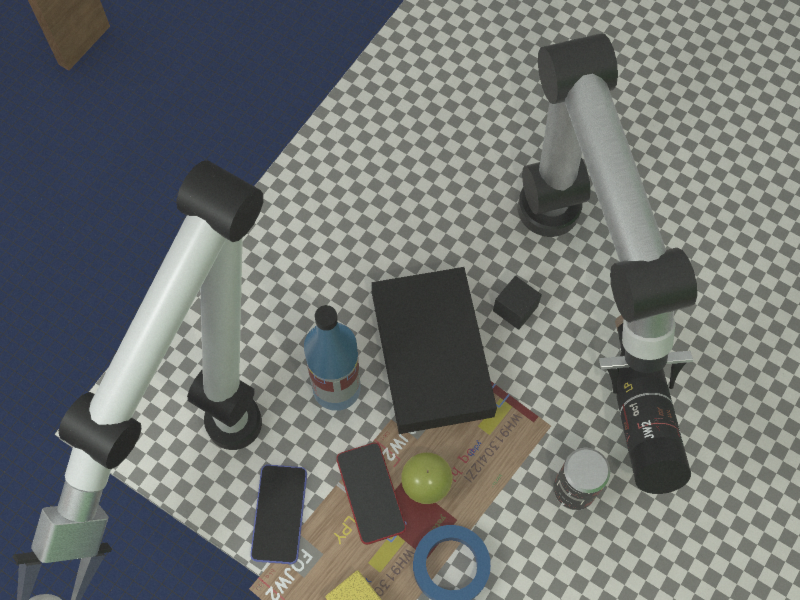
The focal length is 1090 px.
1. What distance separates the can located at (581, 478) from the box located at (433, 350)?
0.31 m
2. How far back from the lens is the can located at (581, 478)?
1.54 m
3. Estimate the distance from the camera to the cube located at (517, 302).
1.72 m
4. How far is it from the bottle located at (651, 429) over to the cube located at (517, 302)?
0.33 m
